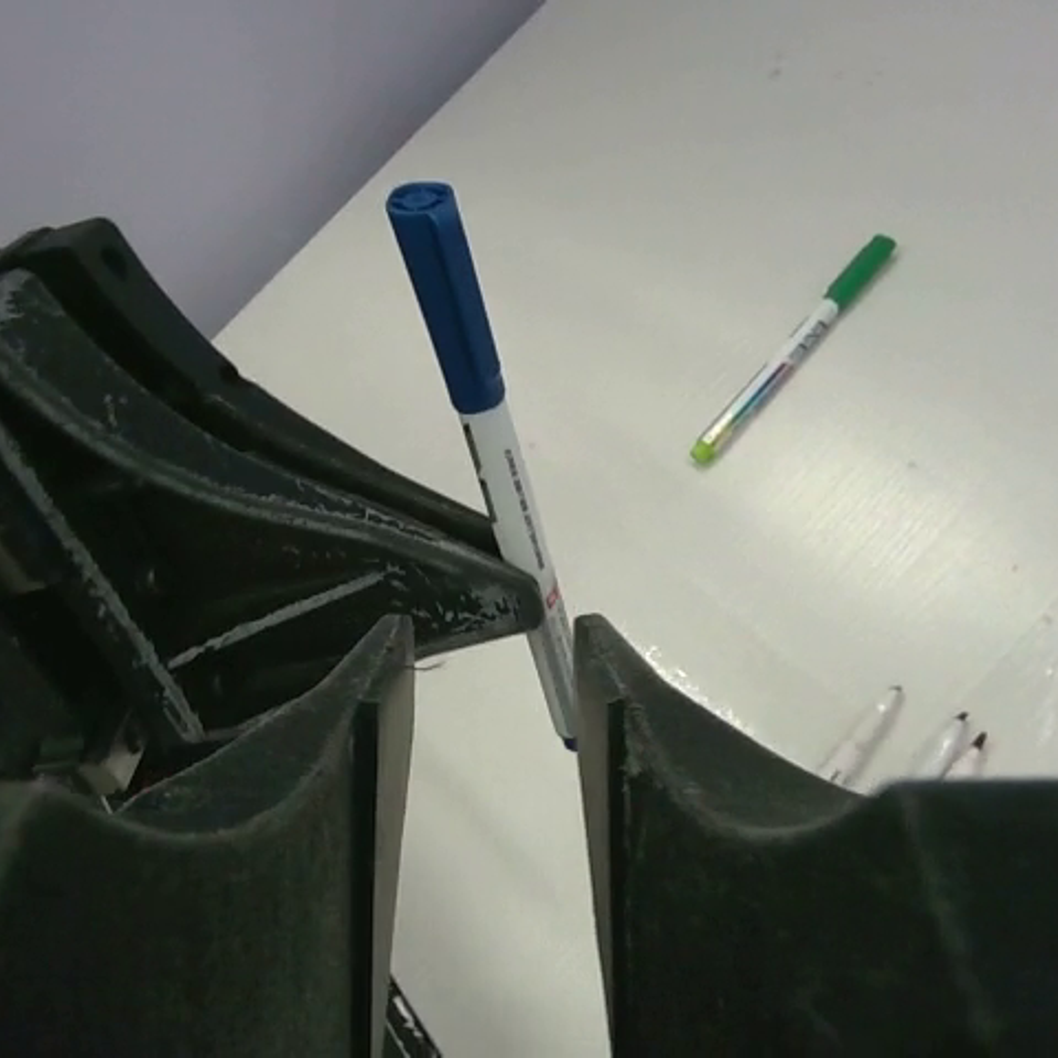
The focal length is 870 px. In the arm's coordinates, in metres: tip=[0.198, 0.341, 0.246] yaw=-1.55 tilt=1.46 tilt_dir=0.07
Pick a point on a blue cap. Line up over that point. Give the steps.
Blue cap: pixel (424, 214)
Going straight down, the gripper lands at: (761, 871)
Offset right in the picture: about 0.008 m (measured parallel to the ground, though from here the point appears left of the landing spot)
Offset up in the picture: about 0.057 m
Picture right, in the arm's axes = (cos(yaw), sin(yaw)) = (cos(-1.55), sin(-1.55)) = (0.021, -1.000)
Picture up, in the arm's axes = (-sin(yaw), cos(yaw)) = (1.000, 0.021)
Move = offset right * picture right + offset up * picture up = 0.008 * (0.021, -1.000) + 0.057 * (1.000, 0.021) = (0.057, -0.007) m
Goal = tip + move = (0.198, 0.341) + (0.057, -0.007) = (0.255, 0.334) m
Length of the move = sqrt(0.057^2 + (-0.007)^2) = 0.057 m
Lined up to begin with (within 0.02 m)? 0.057 >= 0.02, so no
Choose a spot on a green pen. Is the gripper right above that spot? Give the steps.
Green pen: pixel (873, 254)
Going straight down, the gripper lands at: (761, 871)
Offset right in the picture: about 0.103 m
Offset up in the picture: about 0.269 m
Picture right, in the arm's axes = (cos(yaw), sin(yaw)) = (cos(-1.55), sin(-1.55)) = (0.021, -1.000)
Picture up, in the arm's axes = (-sin(yaw), cos(yaw)) = (1.000, 0.021)
Move = offset right * picture right + offset up * picture up = 0.103 * (0.021, -1.000) + 0.269 * (1.000, 0.021) = (0.271, -0.097) m
Goal = tip + move = (0.198, 0.341) + (0.271, -0.097) = (0.469, 0.244) m
Length of the move = sqrt(0.271^2 + (-0.097)^2) = 0.288 m
Lined up (within 0.02 m)? 0.288 >= 0.02, so no
